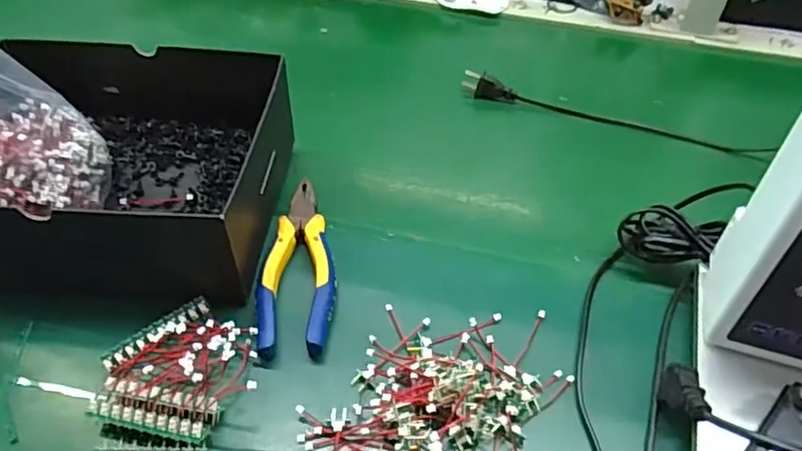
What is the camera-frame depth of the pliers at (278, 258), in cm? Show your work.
Edge pixels: (308, 179), (308, 354)
Physical span across the line of sight ≈ 13.0 cm
Span in pixels = 354 - 179 = 175 px
Focal length ≈ 600 px
Depth = focal length · physical span / span in pixels = 600 · 13.0 / 175 = 44.6 cm
